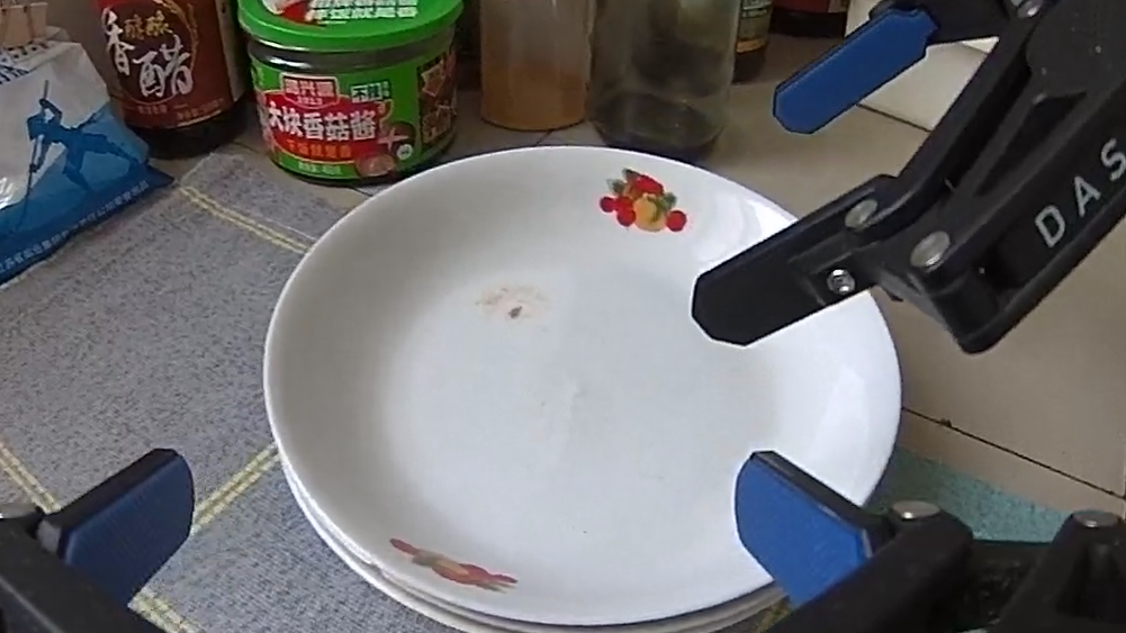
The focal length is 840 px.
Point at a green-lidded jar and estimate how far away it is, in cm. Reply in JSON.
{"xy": [352, 34], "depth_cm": 33.1}
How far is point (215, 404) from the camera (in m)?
0.274
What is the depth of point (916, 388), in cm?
27.0
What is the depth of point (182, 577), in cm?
22.0
